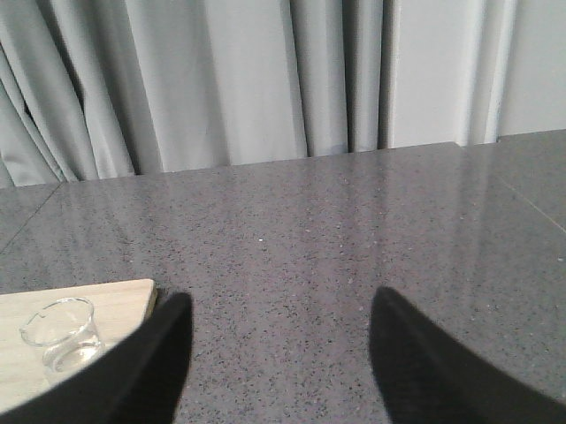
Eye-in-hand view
The distance separating the countertop at pixel (354, 230) and the surface at (332, 279) is roughly 0.10 m.
The distance between the camera and the countertop at pixel (354, 230) comes out to 0.54 m.
Of the surface at (332, 279) and the surface at (159, 120), the one sitting further away is the surface at (159, 120).
The camera sees the surface at (195, 394) at a depth of 0.35 m.
The surface at (359, 311) and the surface at (3, 280) sit about 0.40 m from each other.
The distance from the camera to the surface at (47, 310) is 0.34 m.
Along the camera's viewing axis, the surface at (359, 311) is 0.41 m out.
